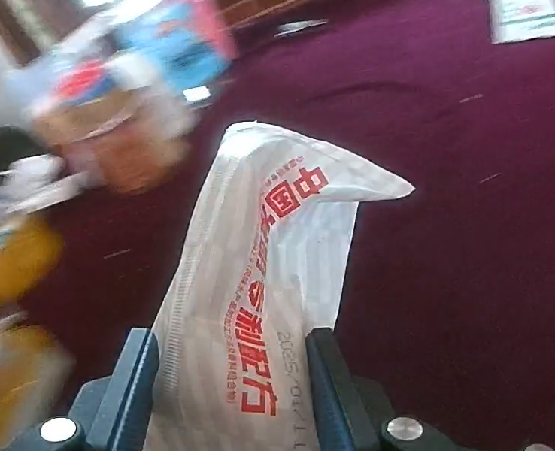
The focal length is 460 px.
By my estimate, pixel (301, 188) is 13 centimeters from the camera.
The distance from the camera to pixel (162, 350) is 11 centimeters.
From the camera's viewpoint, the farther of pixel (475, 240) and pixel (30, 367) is pixel (30, 367).
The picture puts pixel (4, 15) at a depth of 141 centimeters.
